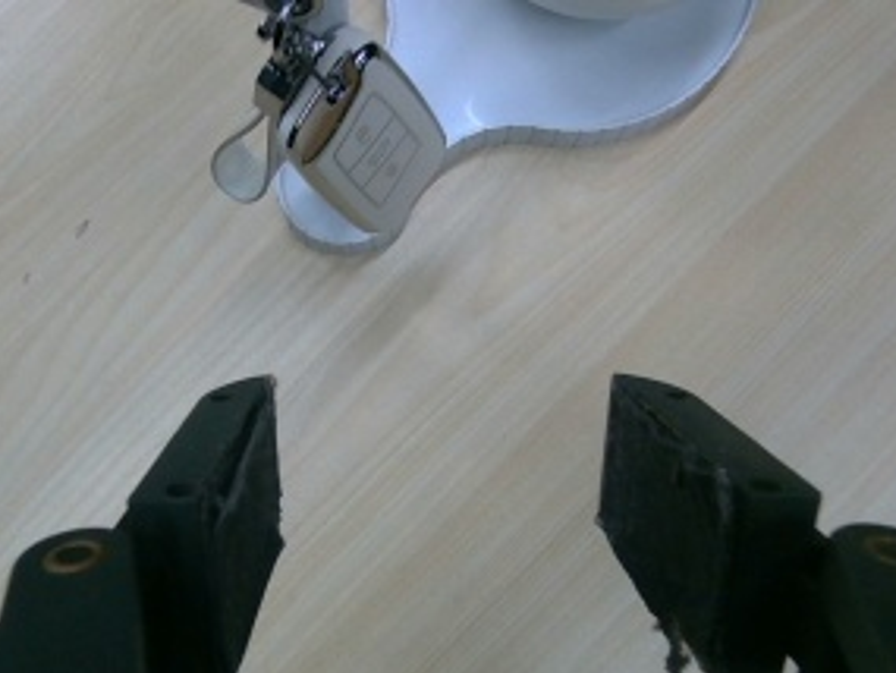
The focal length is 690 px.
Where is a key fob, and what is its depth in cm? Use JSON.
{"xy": [363, 136], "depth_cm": 20.0}
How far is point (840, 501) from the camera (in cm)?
28.7
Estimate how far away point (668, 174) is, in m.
0.304
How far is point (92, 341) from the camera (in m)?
0.299
